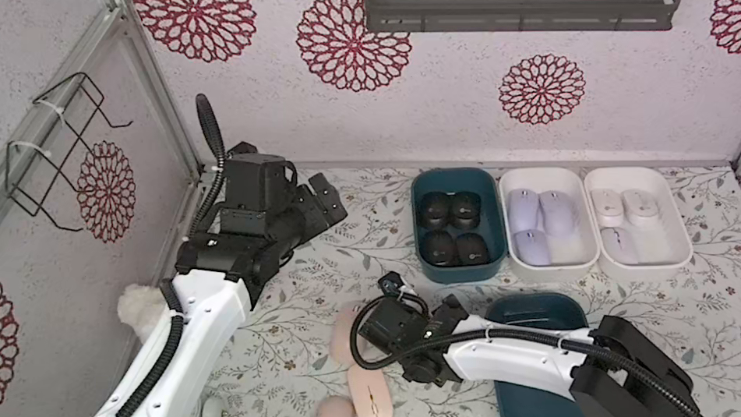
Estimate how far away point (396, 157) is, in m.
1.28
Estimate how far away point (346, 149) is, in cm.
124.5
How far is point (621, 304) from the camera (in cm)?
102.6
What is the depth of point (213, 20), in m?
1.02
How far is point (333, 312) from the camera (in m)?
1.01
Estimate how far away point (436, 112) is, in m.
1.18
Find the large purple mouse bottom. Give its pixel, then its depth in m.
(560, 210), 1.121 m
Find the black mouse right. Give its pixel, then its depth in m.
(431, 207), 1.130 m
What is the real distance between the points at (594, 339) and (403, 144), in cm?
77.6
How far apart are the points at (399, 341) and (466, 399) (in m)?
0.24
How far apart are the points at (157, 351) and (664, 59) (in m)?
0.99
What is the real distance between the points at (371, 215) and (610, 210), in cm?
46.9
